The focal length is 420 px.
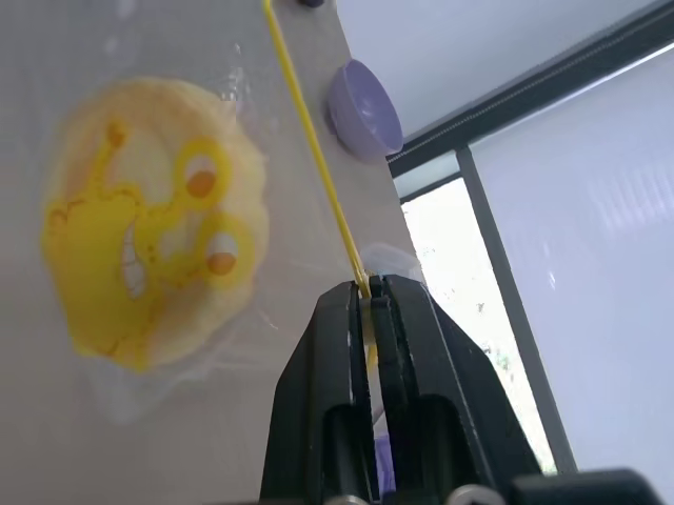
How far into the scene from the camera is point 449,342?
69 millimetres

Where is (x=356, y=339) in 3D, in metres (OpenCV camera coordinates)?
(0.004, 0.015, 0.075)

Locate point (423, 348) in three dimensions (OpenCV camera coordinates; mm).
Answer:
(15, 16, 68)

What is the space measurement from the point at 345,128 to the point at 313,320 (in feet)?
1.510

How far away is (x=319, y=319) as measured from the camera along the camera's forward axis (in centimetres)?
8.0

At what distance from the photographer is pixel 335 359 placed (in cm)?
6.9

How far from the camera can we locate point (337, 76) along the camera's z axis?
0.509 m

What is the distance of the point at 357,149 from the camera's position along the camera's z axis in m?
0.544

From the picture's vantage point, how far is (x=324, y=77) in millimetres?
550

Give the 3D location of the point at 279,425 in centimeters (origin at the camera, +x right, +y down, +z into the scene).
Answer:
(-0.8, 2.6, 6.3)

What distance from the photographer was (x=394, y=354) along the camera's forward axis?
0.235ft

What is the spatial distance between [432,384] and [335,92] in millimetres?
485

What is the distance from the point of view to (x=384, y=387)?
0.069 metres

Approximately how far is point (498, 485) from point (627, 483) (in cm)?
1.4

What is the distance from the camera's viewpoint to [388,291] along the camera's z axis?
0.087 metres
